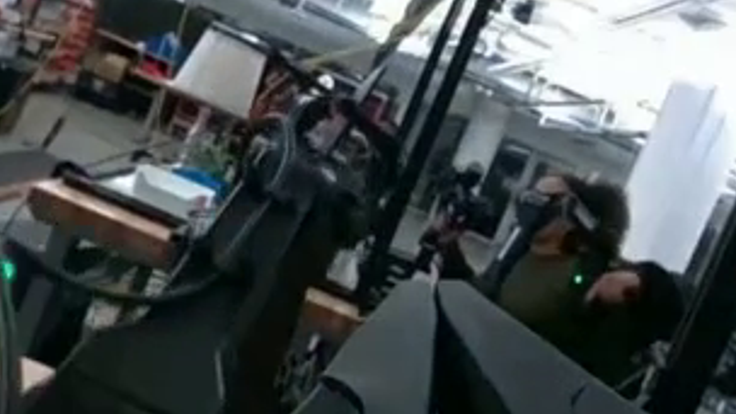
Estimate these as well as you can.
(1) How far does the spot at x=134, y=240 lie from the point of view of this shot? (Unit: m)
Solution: roughly 1.726 meters
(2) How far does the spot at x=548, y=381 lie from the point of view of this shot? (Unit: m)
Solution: roughly 0.074 meters
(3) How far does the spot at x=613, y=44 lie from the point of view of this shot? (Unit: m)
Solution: roughly 5.096 meters
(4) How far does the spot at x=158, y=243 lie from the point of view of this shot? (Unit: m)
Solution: roughly 1.727 meters
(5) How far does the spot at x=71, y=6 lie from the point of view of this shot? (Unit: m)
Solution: roughly 5.207 meters
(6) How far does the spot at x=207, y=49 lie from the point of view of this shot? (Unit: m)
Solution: roughly 2.479 meters
